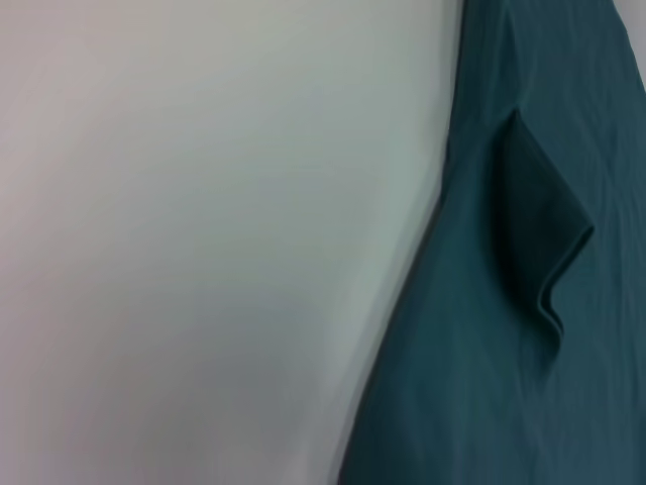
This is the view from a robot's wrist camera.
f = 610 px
Estimate depth: the surface at (422,362).
Options: 14.9 cm | 22.5 cm

22.5 cm

With the surface at (138,74) as zero, what's the depth of the surface at (464,343)?
Options: 30.7 cm | 10.5 cm | 17.9 cm | 52.7 cm

10.5 cm

The surface at (345,174) is how far from the camera?
Options: 31.9 cm | 21.7 cm

21.7 cm

Could you estimate how far the surface at (122,182) is from the camera?
Options: 8.2 cm | 14.2 cm

14.2 cm

depth from camera for the surface at (491,459)
Options: 15.3 cm | 44.0 cm | 26.0 cm | 9.1 cm

26.0 cm

